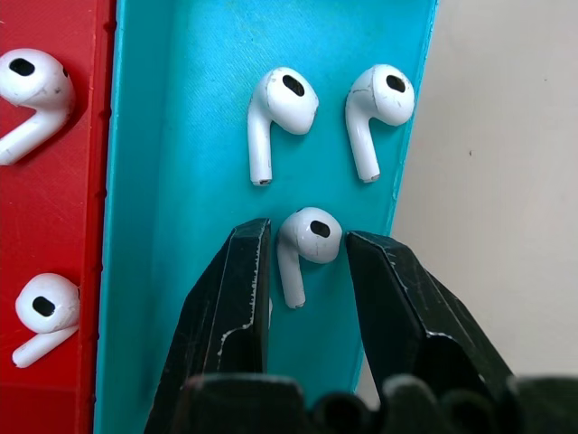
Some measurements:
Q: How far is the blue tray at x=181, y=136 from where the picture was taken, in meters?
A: 0.096 m
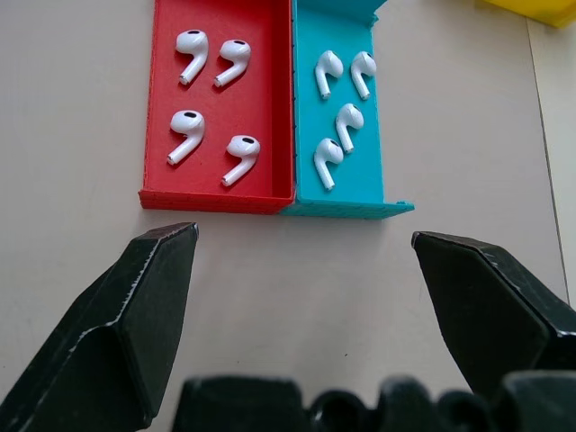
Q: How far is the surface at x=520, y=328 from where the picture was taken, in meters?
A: 0.063 m
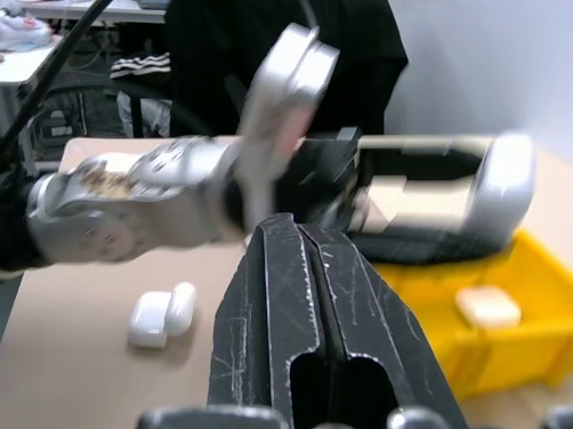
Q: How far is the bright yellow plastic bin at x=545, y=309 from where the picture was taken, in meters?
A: 0.377 m
